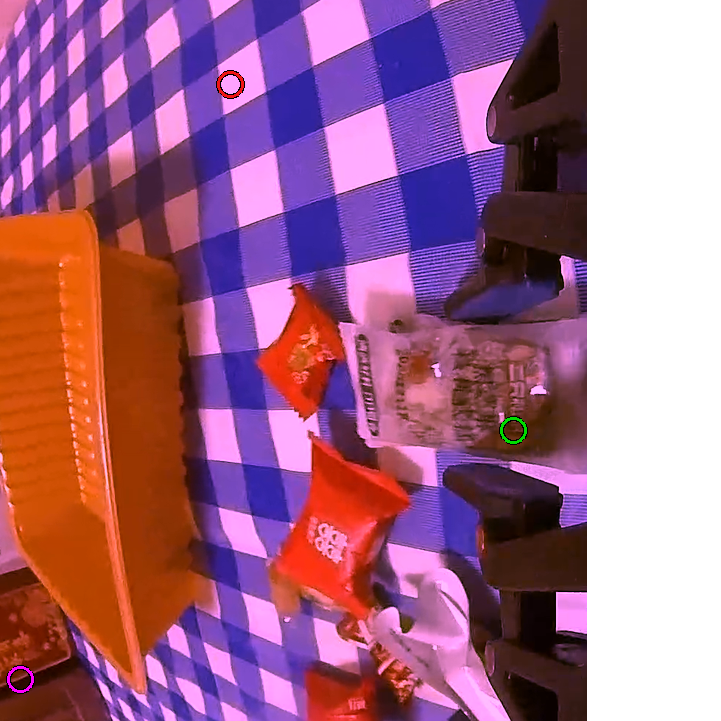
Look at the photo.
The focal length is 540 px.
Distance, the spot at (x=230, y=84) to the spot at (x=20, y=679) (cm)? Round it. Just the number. 64
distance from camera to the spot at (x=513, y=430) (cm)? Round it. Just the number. 13
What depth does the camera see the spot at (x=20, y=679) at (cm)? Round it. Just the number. 51
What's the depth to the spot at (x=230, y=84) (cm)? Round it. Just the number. 23
